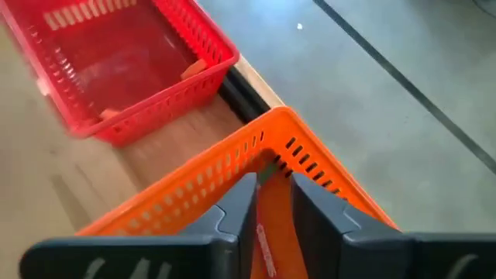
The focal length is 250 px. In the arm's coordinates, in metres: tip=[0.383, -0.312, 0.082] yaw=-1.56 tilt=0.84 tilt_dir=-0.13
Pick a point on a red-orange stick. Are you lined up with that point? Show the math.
Red-orange stick: at (262, 240)
Spot straight below the gripper: (249, 216)
Gap right in the image: about 0.009 m
Gap up in the image: about -0.016 m
Image right, in the arm's axes = (cos(yaw), sin(yaw)) = (cos(-1.56), sin(-1.56)) = (0.011, -1.000)
Image up, in the arm's axes = (-sin(yaw), cos(yaw)) = (1.000, 0.011)
Move = gap right * image right + gap up * image up = 0.009 * (0.011, -1.000) + (-0.016) * (1.000, 0.011) = (-0.016, -0.009) m
Goal = tip + move = (0.383, -0.312) + (-0.016, -0.009) = (0.367, -0.321) m
Length of the move = sqrt((-0.016)^2 + (-0.009)^2) = 0.018 m
Lined up (within 0.02 m)? 0.018 < 0.02, so yes
